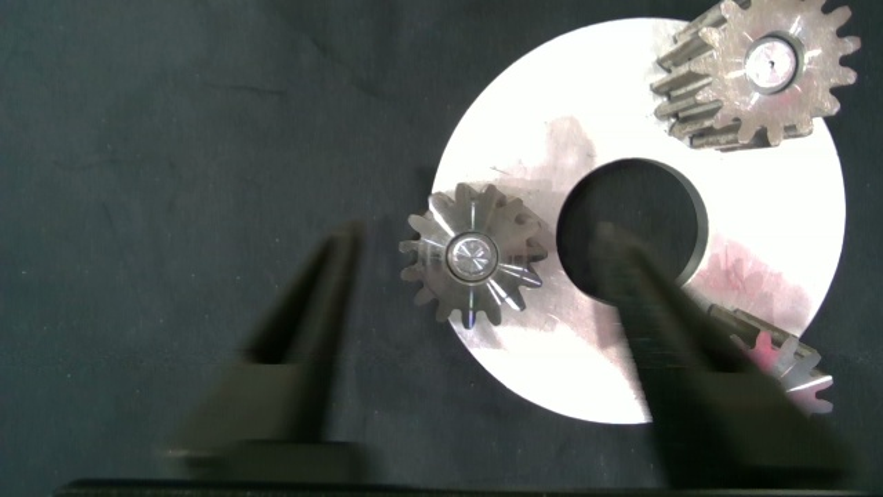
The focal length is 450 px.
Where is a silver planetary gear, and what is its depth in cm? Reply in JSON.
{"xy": [476, 247], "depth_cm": 12.2}
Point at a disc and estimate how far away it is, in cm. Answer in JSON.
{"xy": [559, 119], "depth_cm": 14.5}
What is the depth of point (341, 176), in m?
0.16
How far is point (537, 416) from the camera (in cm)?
17.1
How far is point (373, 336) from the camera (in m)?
0.17
